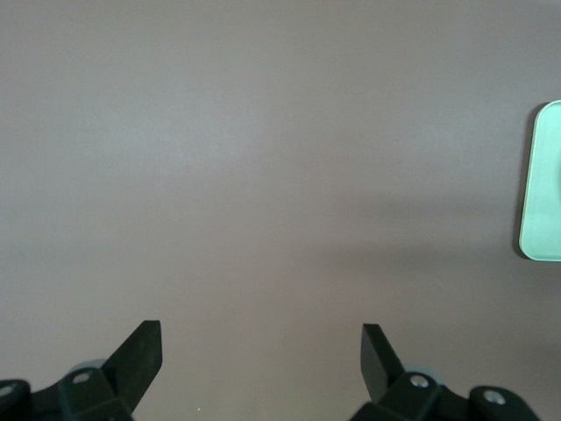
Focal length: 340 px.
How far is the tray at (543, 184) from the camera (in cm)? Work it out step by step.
True size ≈ 25.4 cm
Opposite edges: (539, 110), (539, 260)
Size in the image = 260 − 110 = 150 px
Distance from the camera = focal length × true size / size in the image = 340 × 25.4 / 150 = 57.6 cm
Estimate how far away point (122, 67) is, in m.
0.567
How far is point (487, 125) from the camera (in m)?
0.560
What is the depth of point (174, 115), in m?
0.574
